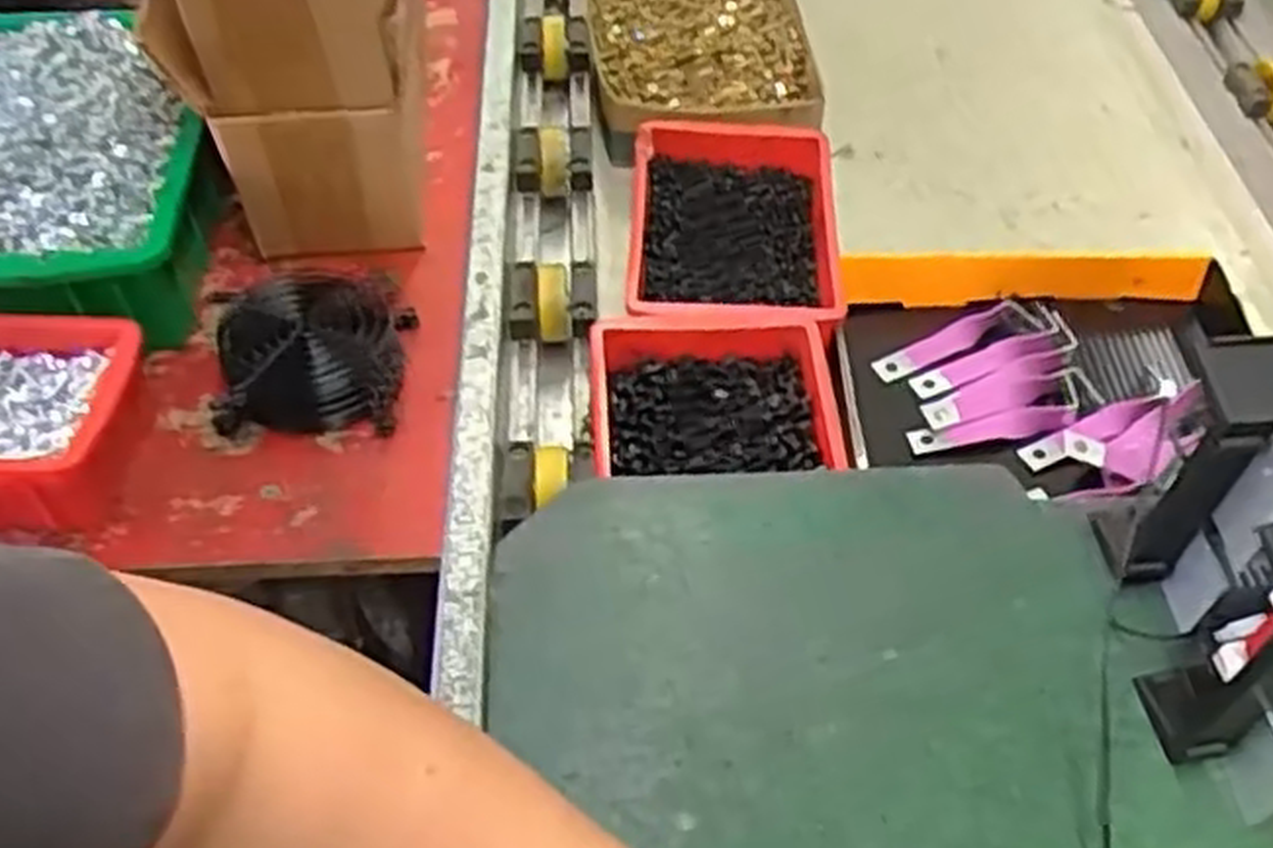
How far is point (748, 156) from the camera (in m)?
0.718
